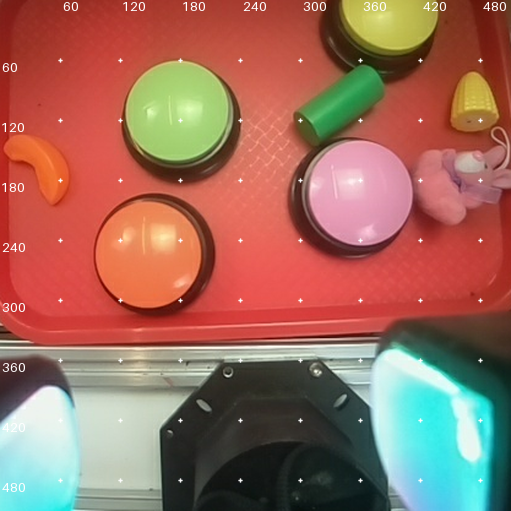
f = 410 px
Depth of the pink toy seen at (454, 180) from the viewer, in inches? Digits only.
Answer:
11.0
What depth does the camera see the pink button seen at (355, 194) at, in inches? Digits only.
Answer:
10.6
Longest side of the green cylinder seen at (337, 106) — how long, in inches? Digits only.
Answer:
2.7
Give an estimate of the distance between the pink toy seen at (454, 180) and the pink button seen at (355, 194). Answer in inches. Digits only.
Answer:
2.9
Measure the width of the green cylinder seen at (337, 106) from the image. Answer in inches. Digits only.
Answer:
1.2
